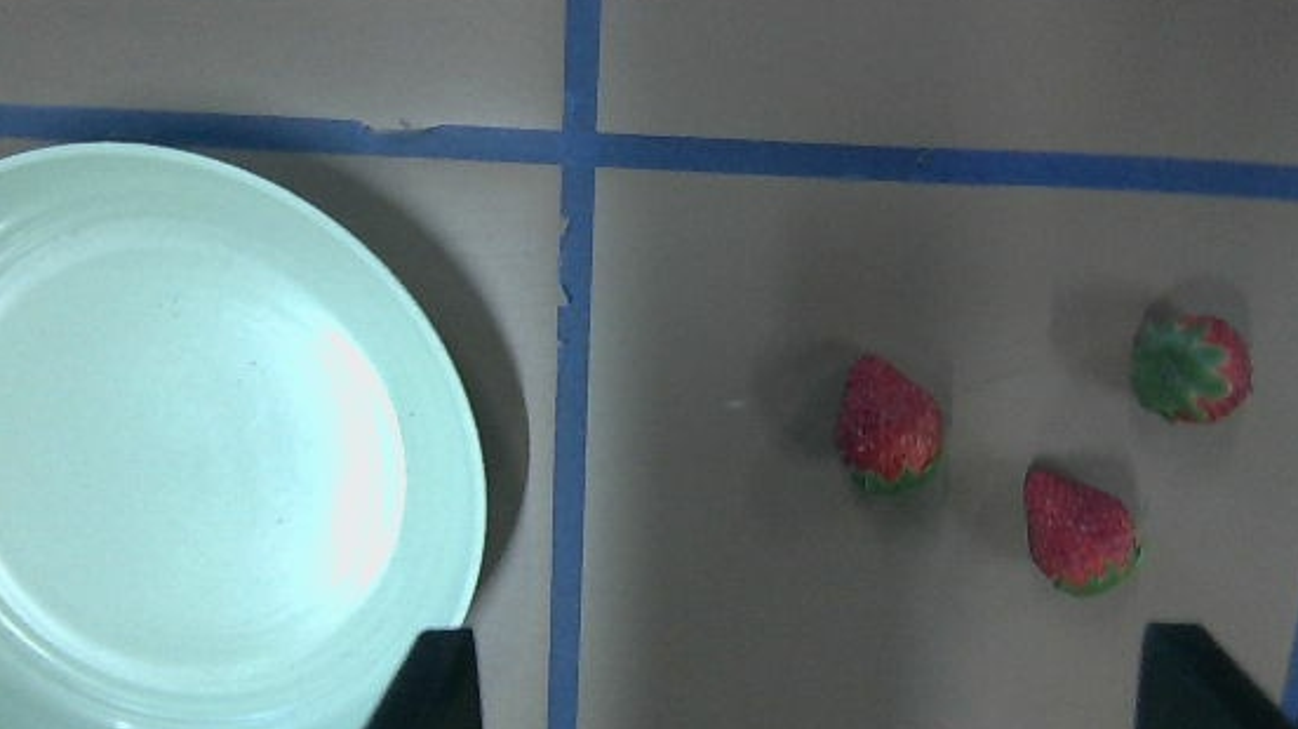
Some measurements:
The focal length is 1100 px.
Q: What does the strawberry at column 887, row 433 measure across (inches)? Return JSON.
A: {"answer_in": 1.1}
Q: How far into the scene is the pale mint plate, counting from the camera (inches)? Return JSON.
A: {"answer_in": 13.1}
